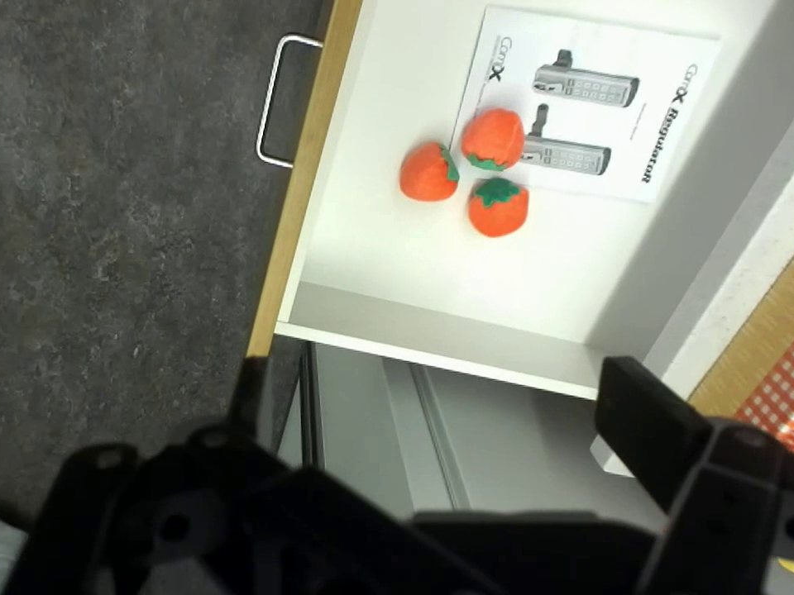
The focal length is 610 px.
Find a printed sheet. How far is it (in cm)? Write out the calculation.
Pixel: (651, 107)
Edges: (464, 87), (685, 121)
Span in pixels = sqrt((685 - 464)**2 + (121 - 87)**2) = 224 px
True span ~ 21.0 cm
Depth = focal length * true span / span in pixels = 610 * 21.0 / 224 = 57.2 cm
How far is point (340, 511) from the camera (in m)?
0.089
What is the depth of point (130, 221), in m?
1.387
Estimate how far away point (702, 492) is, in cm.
9.2
